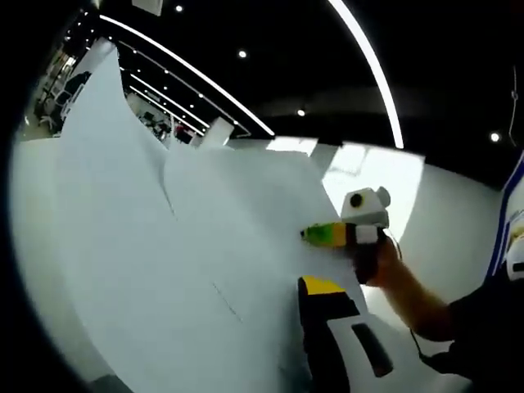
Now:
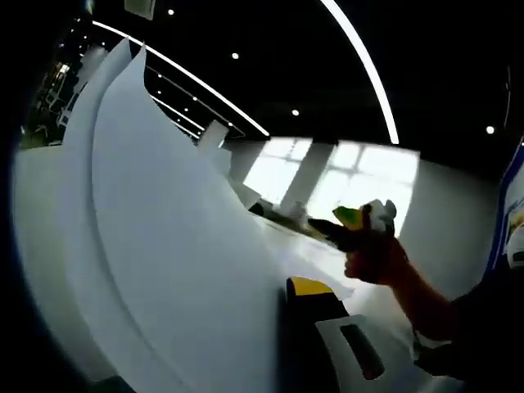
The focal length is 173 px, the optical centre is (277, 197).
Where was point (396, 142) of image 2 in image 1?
[401, 146]
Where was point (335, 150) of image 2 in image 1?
[339, 151]
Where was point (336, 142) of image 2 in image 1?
[341, 144]
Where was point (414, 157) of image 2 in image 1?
[419, 161]
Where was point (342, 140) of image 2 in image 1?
[347, 141]
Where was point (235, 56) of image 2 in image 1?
[242, 54]
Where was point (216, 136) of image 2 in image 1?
[221, 134]
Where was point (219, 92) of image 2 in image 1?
[225, 90]
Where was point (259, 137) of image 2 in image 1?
[264, 137]
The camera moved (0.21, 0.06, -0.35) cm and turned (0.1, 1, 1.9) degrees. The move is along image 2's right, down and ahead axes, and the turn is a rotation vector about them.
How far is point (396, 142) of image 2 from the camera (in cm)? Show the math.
Match in image 1: (401, 146)
Lens distortion: too large to triangulate
Depth: about 205.7 cm
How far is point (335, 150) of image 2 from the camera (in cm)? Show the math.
Match in image 1: (339, 151)
Lens distortion: small
Without the rotation = (339, 151) rotated by (-0.1, -1, -1.9) degrees = (334, 150)
Parallax in x = 334 - 335 = -1 px, too small to triangulate
Depth: about 327.5 cm
